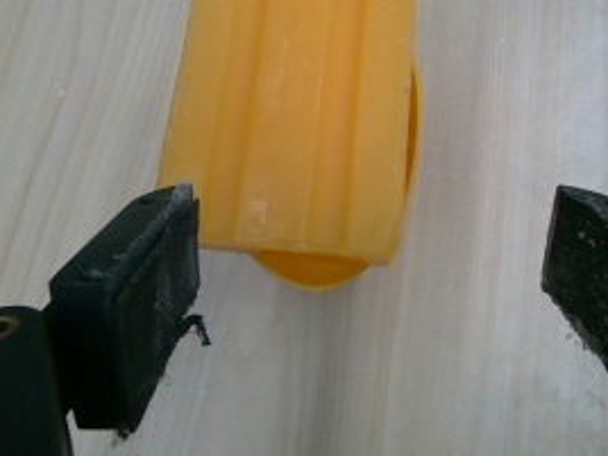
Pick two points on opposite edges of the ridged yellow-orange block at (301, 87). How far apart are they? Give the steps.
True size: about 6.9 cm
Edges: (178, 81), (409, 94)
Size in pixels = sqrt((409 - 178)^2 + (94 - 81)^2) = 231 px
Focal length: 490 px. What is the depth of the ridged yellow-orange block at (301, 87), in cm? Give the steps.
Distance from the camera = focal length * true size / size in pixels = 490 * 6.9 / 231 = 14.6 cm
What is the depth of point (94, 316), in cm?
6.5
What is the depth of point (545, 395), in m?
0.193
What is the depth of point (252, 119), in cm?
14.2
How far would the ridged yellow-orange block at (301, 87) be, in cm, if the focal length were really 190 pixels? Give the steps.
Distance from the camera = focal length * true size / size in pixels = 190 * 6.9 / 231 = 5.7 cm
